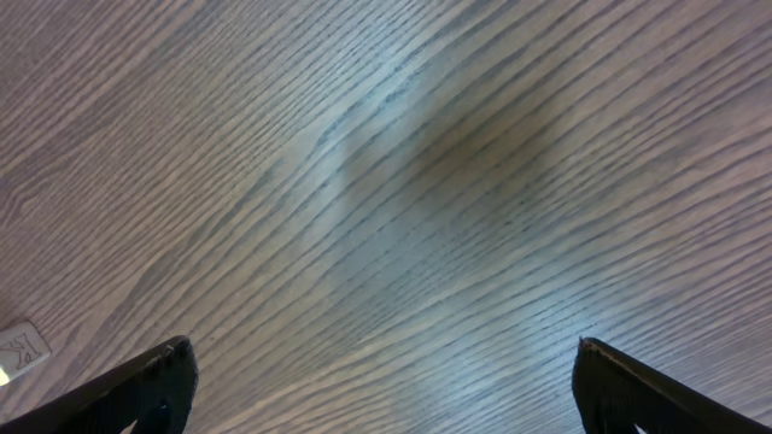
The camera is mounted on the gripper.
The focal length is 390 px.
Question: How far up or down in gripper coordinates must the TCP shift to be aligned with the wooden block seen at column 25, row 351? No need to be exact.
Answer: 128mm down

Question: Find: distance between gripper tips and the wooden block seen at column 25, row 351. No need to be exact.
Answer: 311mm

